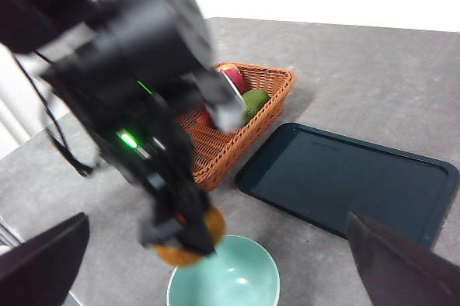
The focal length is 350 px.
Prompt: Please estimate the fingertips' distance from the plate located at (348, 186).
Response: About 0.401 metres.

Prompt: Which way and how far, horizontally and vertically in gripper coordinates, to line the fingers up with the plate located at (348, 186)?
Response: Right 0.179 metres; down 0.163 metres.

